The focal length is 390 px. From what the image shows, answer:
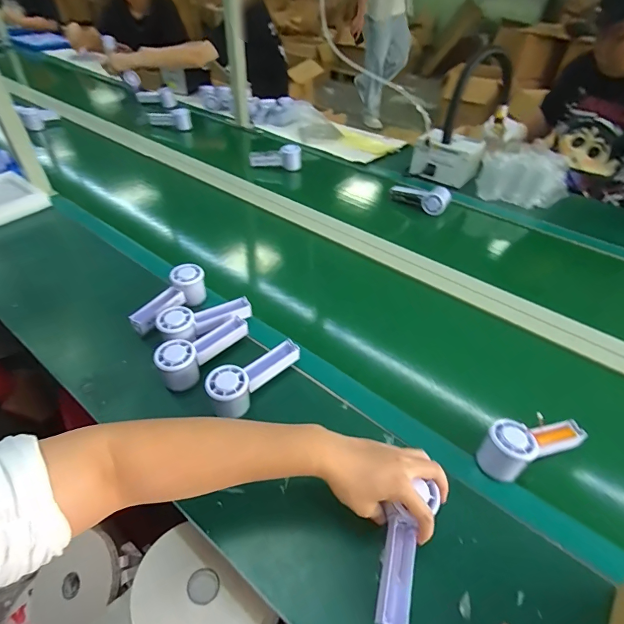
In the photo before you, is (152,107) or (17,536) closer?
(17,536)

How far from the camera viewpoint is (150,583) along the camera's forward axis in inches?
20.13

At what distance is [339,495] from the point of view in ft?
1.349

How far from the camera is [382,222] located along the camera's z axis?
4.479 ft

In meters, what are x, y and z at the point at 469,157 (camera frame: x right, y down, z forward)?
(0.457, -0.448, 1.145)

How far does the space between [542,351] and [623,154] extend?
0.647 metres

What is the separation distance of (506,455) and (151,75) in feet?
6.242

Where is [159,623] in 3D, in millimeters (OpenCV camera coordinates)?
(-188, 385, 487)

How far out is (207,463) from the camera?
15.63 inches

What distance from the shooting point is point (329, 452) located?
1.348ft

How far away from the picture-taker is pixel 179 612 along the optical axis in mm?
503

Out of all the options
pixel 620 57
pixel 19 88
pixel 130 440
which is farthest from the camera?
pixel 19 88

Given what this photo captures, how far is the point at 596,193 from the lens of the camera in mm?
1285

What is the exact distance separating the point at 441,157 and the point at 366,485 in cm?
104.3

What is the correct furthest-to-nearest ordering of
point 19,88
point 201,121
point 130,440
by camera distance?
point 19,88
point 201,121
point 130,440

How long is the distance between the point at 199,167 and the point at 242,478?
1057 millimetres

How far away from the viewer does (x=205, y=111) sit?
5.375 feet

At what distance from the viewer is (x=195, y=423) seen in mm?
416

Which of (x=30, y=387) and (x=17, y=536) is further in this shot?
(x=30, y=387)

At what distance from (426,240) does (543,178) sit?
1.352 feet

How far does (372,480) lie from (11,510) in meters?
0.305

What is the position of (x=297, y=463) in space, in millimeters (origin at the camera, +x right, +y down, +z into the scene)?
(-15, 157, 408)

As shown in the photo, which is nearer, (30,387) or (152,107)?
(30,387)
